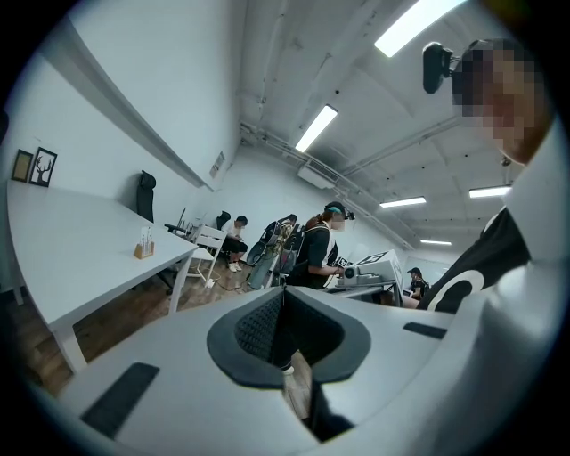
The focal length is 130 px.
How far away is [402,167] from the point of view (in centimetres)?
215.4

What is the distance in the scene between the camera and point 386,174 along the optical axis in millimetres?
2565

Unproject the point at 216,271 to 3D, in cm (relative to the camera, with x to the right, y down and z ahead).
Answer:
(-117.1, 79.3, 215.0)

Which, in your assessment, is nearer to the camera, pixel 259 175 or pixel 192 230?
pixel 192 230

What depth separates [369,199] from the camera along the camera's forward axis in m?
3.76

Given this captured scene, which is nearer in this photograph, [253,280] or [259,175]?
[253,280]

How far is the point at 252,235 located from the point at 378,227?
412.1cm

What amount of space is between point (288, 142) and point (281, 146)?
6.98 inches

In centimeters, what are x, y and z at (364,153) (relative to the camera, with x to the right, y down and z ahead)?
(161.0, -144.5, 225.2)

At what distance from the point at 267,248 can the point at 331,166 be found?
2523 millimetres

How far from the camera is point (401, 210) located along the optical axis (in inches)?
136.94

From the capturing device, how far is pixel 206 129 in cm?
141.5

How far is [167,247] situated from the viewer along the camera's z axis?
0.64 metres

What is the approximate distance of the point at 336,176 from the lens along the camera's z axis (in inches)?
113.30

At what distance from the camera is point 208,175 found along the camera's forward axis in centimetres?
220.8

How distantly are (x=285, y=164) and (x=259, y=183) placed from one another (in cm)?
86.2

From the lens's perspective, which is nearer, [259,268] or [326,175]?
[259,268]

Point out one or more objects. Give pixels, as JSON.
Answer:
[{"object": "small wooden card holder", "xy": [142, 250]}]
